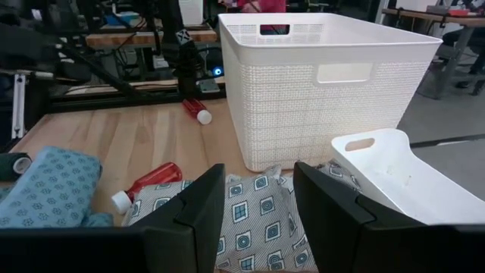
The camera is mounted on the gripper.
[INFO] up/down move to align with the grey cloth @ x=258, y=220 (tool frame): Down by 0.120 m
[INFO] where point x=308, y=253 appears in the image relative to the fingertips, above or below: Below
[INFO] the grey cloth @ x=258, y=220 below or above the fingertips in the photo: Below
